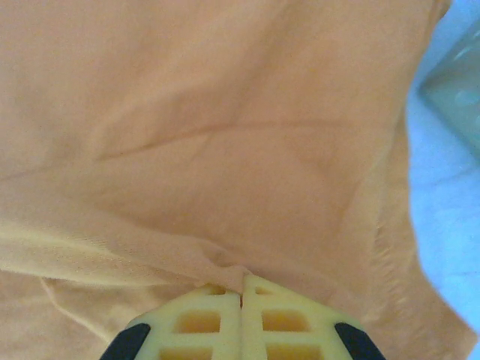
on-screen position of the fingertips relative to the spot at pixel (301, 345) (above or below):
above
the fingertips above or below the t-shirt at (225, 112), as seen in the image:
below
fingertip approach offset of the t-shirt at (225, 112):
7.4 cm
